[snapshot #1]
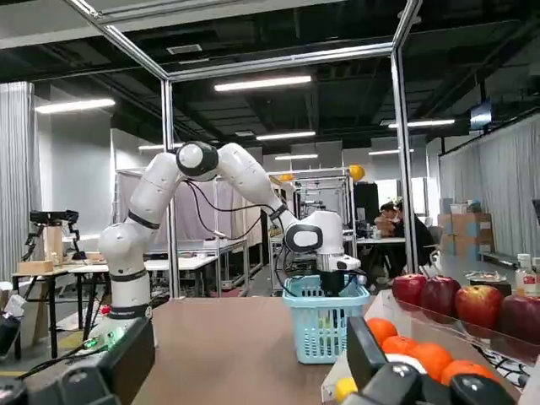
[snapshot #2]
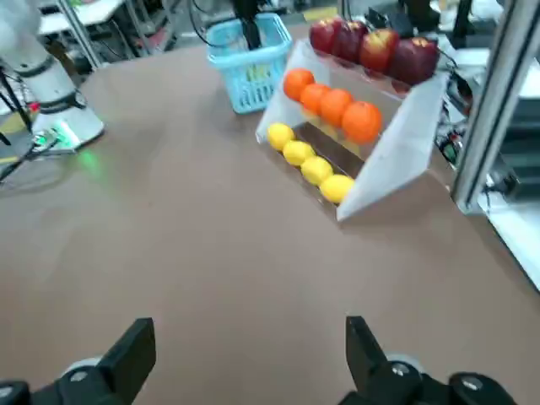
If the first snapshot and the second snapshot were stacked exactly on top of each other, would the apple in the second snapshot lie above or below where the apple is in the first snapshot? above
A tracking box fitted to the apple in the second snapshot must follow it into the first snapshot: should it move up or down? down
